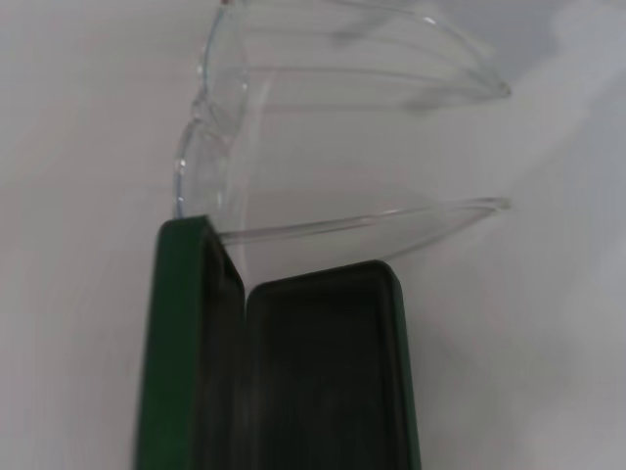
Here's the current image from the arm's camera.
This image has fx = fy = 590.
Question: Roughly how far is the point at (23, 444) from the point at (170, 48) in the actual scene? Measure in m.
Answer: 0.228 meters

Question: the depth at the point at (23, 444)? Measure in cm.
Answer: 24.8 centimeters

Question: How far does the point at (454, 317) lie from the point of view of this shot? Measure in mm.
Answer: 249 millimeters

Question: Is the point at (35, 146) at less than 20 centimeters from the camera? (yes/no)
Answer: no

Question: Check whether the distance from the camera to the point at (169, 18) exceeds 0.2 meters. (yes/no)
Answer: yes

